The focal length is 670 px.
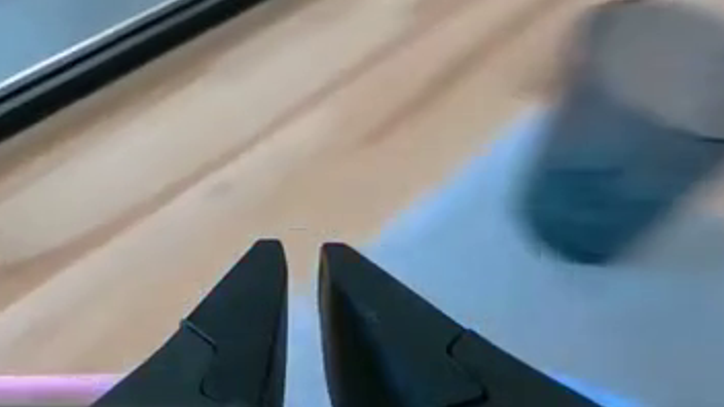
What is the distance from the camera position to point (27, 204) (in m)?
0.352

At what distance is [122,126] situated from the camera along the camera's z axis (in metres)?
0.400

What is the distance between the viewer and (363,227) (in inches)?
15.20

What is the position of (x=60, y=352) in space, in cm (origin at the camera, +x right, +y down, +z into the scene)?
(-14.6, 7.3, 30.7)

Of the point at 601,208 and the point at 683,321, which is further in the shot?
the point at 683,321

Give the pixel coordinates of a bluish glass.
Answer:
(646,126)

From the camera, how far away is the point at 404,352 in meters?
0.072

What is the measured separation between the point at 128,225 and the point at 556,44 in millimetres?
346

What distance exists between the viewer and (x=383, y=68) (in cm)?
47.3

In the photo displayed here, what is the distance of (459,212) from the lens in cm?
40.5

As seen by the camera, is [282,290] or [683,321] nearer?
[282,290]

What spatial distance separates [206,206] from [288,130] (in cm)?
8.0

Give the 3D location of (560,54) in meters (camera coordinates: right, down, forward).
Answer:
(0.143, -0.111, 0.515)

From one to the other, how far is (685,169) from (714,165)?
0.037 ft

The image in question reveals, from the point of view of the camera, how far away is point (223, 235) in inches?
14.35

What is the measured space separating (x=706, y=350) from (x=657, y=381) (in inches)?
1.46

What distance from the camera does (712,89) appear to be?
336 mm

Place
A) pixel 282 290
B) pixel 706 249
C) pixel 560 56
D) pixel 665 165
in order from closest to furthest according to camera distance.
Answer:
pixel 282 290, pixel 665 165, pixel 706 249, pixel 560 56
